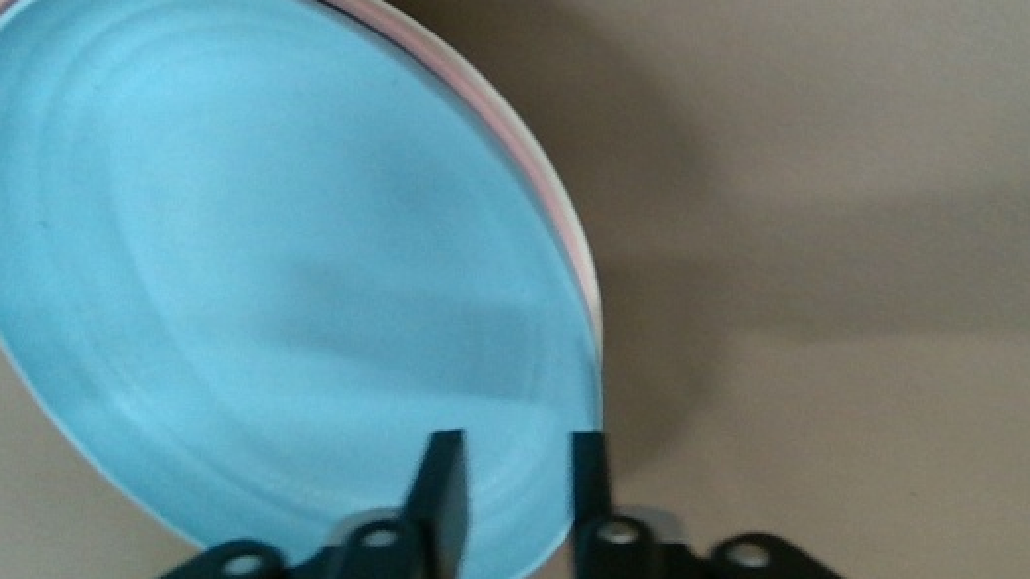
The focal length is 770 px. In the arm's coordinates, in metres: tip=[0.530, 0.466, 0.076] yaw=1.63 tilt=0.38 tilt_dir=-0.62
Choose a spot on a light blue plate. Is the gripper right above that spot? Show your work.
Light blue plate: pixel (262, 262)
Going straight down, the gripper lands at: (567, 349)
Error right in the picture: about -0.094 m
Error up in the picture: about 0.012 m
Picture right, in the arm's axes = (cos(yaw), sin(yaw)) = (cos(1.63), sin(1.63)) = (-0.059, 0.998)
Picture up, in the arm's axes = (-sin(yaw), cos(yaw)) = (-0.998, -0.059)
Move = error right * picture right + error up * picture up = -0.094 * (-0.059, 0.998) + 0.012 * (-0.998, -0.059) = (-0.006, -0.095) m
New position = tip + move = (0.530, 0.466) + (-0.006, -0.095) = (0.524, 0.371) m
Length of the move = sqrt((-0.006)^2 + (-0.095)^2) = 0.095 m
Lined up (within 0.02 m)? 0.095 >= 0.02, so no
